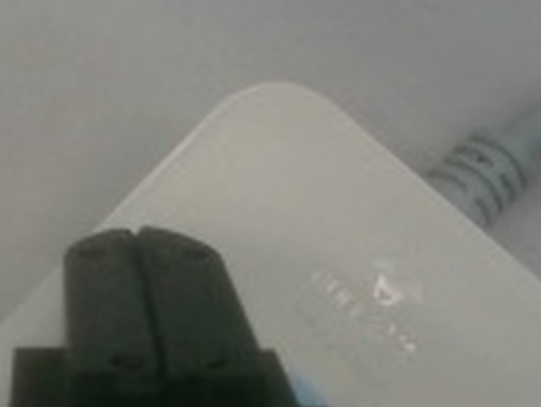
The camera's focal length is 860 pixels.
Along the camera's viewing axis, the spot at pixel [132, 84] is sixteen centimetres out.
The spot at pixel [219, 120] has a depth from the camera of thirteen centimetres.
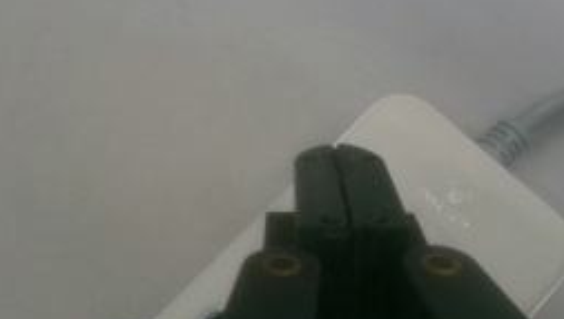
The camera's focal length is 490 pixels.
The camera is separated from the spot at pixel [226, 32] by nineteen centimetres.
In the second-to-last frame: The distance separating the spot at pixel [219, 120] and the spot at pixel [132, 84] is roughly three centimetres.
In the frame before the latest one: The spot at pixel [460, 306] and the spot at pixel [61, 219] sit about seven centimetres from each other.
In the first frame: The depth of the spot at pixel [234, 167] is thirteen centimetres.
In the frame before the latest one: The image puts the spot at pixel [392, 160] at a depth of thirteen centimetres.
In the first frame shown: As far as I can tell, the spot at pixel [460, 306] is thirteen centimetres from the camera.
